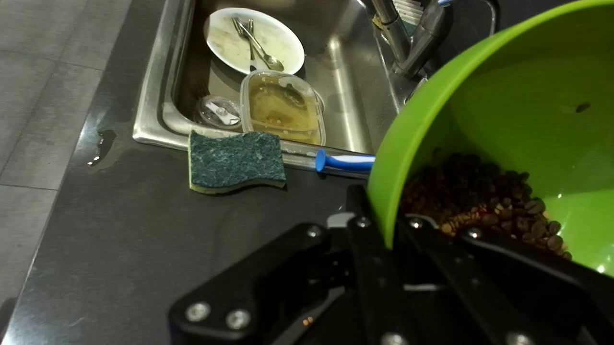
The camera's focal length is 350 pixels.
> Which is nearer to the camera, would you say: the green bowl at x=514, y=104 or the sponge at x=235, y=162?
The green bowl
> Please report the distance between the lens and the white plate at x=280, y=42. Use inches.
Approximately 30.8 inches
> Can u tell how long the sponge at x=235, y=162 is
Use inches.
Approximately 4.2 inches
